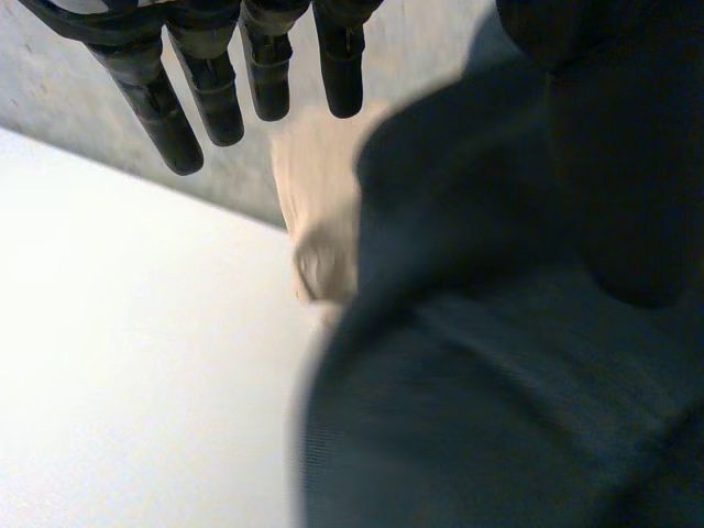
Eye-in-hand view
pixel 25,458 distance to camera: 37.7 centimetres
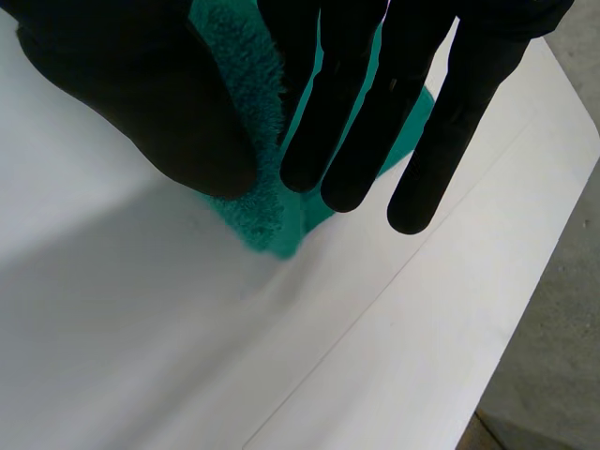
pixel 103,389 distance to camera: 17.6 centimetres
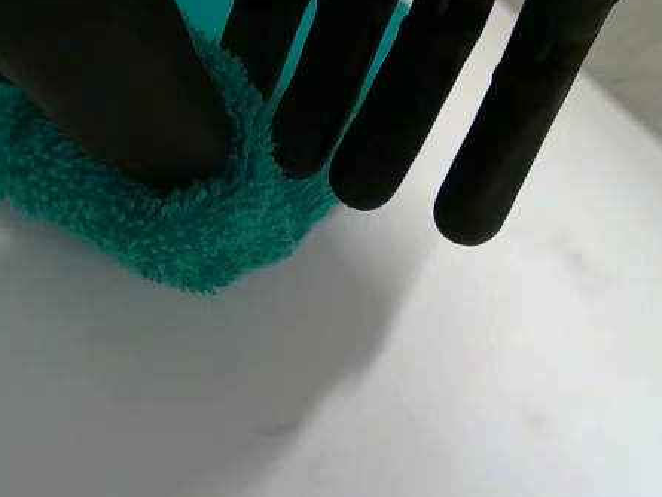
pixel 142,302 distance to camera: 13.3 centimetres
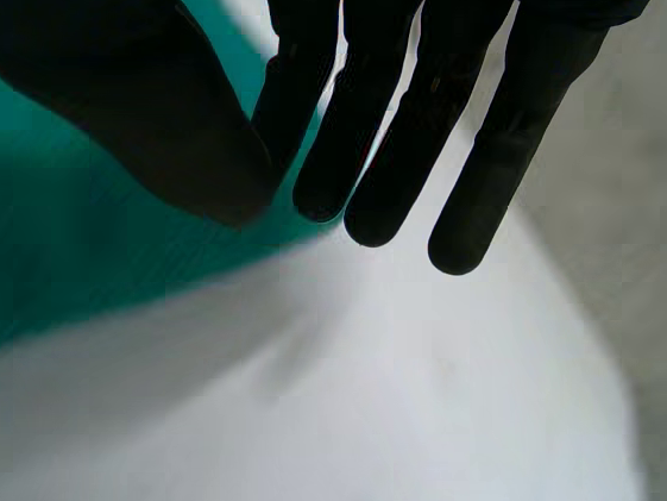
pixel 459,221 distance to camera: 12.6 centimetres
